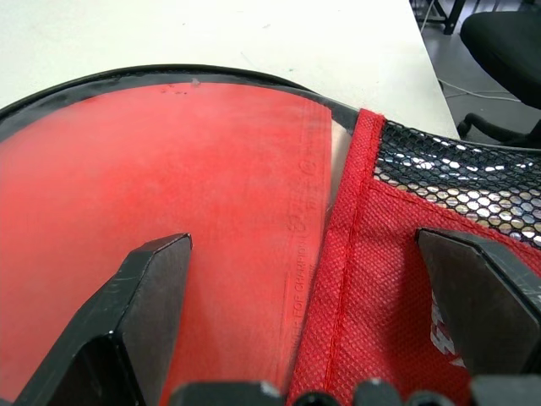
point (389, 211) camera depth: 11.4 cm.
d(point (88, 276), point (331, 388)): 7.8 cm.
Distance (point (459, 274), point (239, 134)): 9.9 cm.
